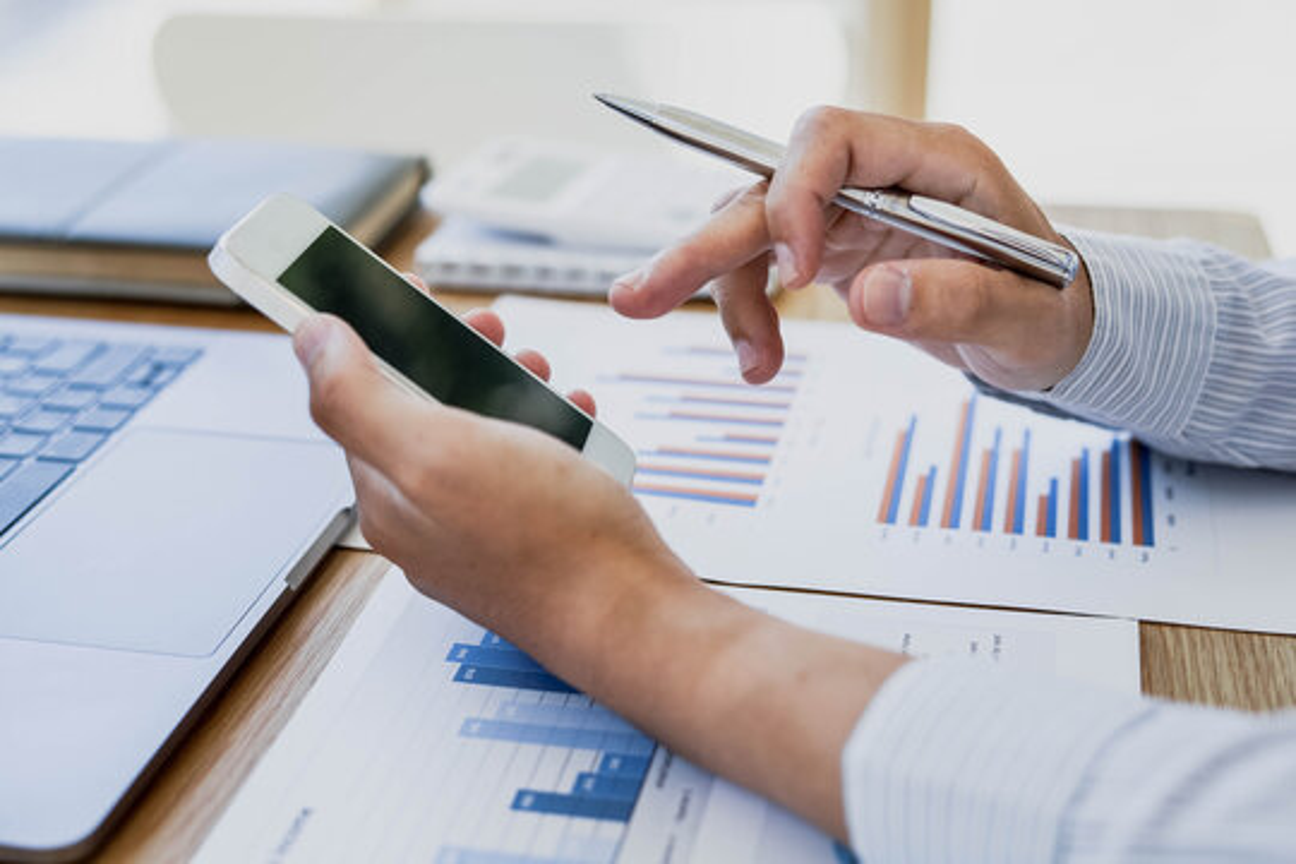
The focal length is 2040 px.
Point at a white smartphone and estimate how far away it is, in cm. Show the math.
Position in the image: (397, 325)
Opposite edges: (234, 229), (632, 464)
Span in the image = sqrt((632 - 234)^2 + (464 - 229)^2) = 462 px
Actual span: about 12.1 cm
Depth = focal length * actual span / span in the image = 2040 * 12.1 / 462 = 53.4 cm
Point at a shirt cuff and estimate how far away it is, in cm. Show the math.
Position in the image: (1141, 334)
Opposite edges: (1134, 430), (1148, 241)
Span in the image = sqrt((1148 - 1134)^2 + (430 - 241)^2) = 190 px
Actual span: about 5.5 cm
Depth = focal length * actual span / span in the image = 2040 * 5.5 / 190 = 59.1 cm
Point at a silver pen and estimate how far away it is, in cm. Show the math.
Position in the image: (865, 200)
Opposite edges: (596, 94), (1071, 272)
Span in the image = sqrt((1071 - 596)^2 + (272 - 94)^2) = 507 px
Actual span: about 14.0 cm
Depth = focal length * actual span / span in the image = 2040 * 14.0 / 507 = 56.3 cm
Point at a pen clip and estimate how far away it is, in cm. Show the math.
Position in the image: (997, 234)
Opposite edges: (910, 200), (1078, 267)
Span in the image = sqrt((1078 - 910)^2 + (267 - 200)^2) = 181 px
Actual span: about 5.0 cm
Depth = focal length * actual span / span in the image = 2040 * 5.0 / 181 = 56.4 cm
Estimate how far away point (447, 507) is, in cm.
48.0
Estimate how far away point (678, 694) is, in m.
0.473
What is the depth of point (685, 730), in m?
0.473
